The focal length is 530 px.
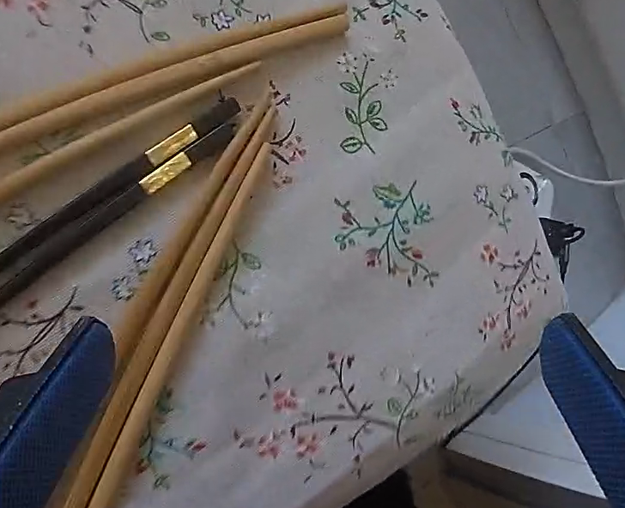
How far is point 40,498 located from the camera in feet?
0.262

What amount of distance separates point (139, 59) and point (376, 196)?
11.2 centimetres

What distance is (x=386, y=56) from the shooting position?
8.97 inches

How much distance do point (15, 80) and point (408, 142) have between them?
16.7cm

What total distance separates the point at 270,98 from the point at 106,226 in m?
0.082

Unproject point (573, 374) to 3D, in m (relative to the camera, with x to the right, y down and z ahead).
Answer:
(0.053, 0.026, 0.098)

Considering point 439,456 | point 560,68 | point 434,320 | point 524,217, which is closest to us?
point 434,320

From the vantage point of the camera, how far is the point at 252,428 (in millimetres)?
196

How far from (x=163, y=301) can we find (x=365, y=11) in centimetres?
15.5

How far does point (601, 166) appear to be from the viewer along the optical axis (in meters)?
0.692

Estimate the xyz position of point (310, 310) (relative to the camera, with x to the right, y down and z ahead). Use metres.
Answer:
(-0.001, 0.022, 0.208)

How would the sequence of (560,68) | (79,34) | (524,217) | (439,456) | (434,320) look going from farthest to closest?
(560,68), (439,456), (524,217), (434,320), (79,34)

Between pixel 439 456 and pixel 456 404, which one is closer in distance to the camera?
pixel 456 404

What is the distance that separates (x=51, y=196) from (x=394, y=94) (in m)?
0.152

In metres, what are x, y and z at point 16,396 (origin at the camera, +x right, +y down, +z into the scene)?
(-0.054, 0.028, 0.085)

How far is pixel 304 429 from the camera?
0.203m

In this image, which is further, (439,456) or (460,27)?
(460,27)

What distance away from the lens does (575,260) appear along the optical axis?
2.131 ft

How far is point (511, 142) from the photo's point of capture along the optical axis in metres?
0.615

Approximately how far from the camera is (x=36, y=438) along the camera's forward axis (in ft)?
0.267

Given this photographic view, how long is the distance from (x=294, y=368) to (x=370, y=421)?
1.60 inches

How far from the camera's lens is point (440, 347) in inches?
9.06
